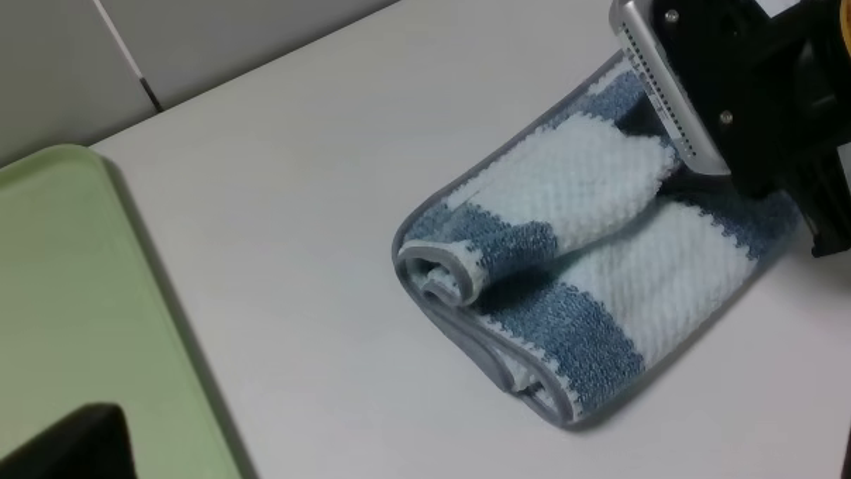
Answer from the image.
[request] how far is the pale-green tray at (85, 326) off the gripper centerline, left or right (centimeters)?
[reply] Left: 21.8 centimetres.
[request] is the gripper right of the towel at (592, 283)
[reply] No.
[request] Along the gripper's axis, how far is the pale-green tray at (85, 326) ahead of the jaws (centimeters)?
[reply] 33.9 centimetres.
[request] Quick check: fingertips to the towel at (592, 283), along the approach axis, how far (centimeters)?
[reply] 29.9 centimetres.
